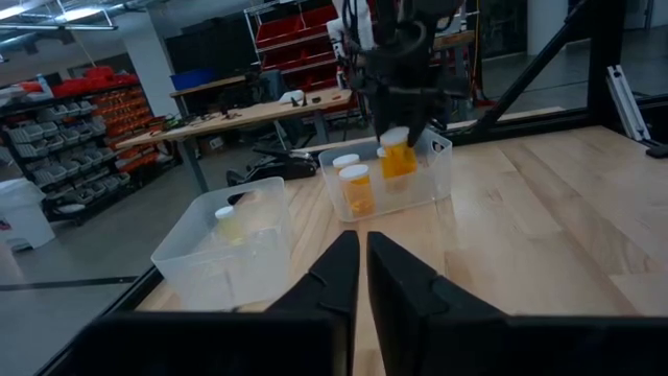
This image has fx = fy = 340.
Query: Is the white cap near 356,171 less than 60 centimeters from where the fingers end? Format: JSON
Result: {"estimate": true}
